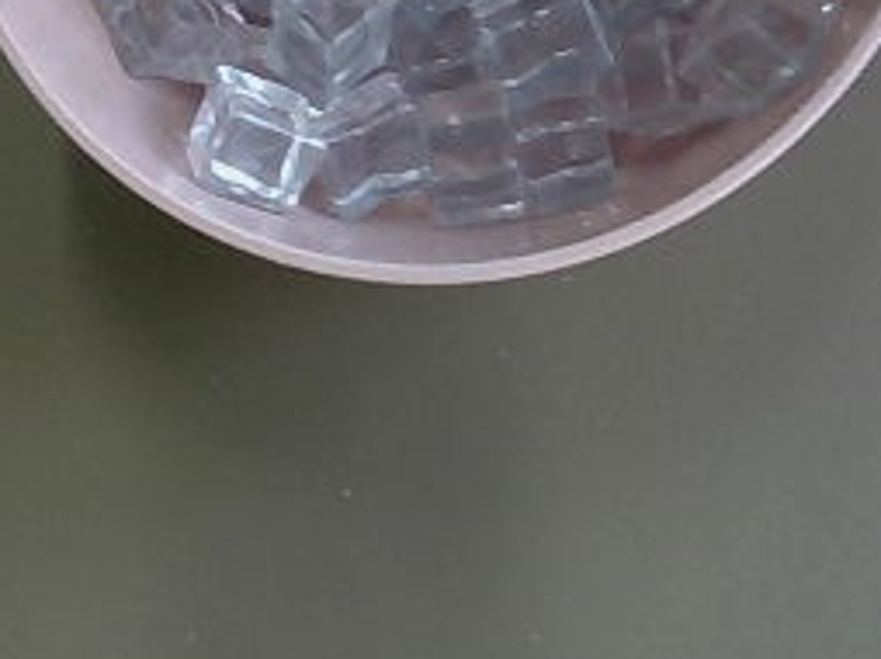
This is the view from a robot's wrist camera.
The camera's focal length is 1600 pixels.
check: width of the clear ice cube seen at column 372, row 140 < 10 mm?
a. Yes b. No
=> b.
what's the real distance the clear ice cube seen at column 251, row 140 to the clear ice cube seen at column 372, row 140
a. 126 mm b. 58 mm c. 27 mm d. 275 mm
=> c.
